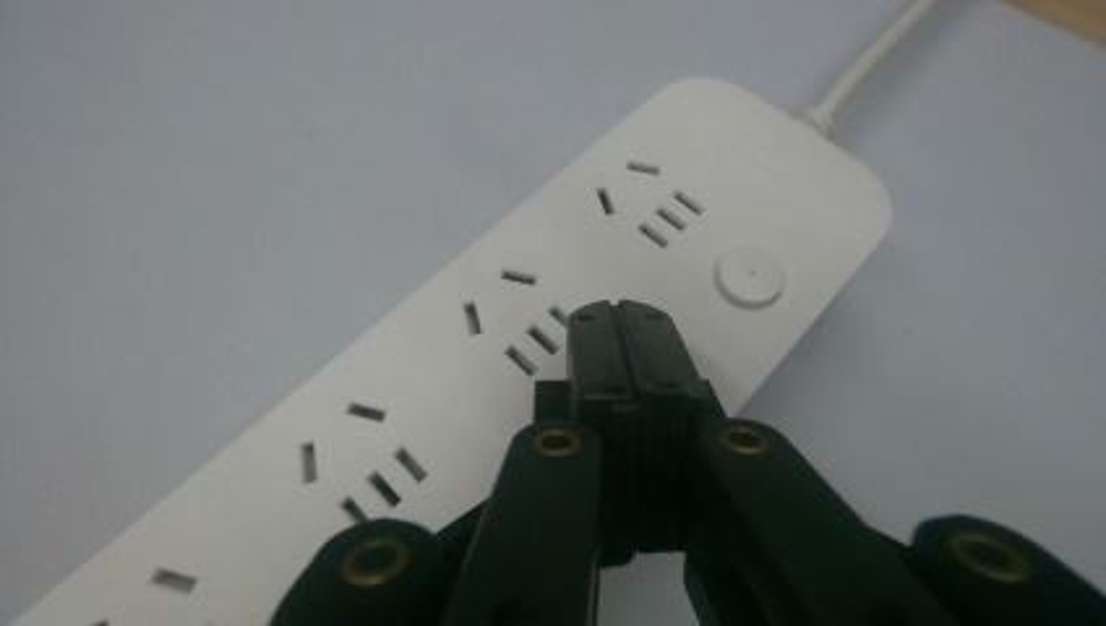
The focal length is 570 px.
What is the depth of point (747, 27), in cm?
20.5
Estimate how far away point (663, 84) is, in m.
0.193
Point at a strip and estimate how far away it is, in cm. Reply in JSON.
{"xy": [523, 340], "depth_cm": 11.8}
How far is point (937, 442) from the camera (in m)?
0.140
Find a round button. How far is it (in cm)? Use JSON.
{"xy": [749, 277], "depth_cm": 12.3}
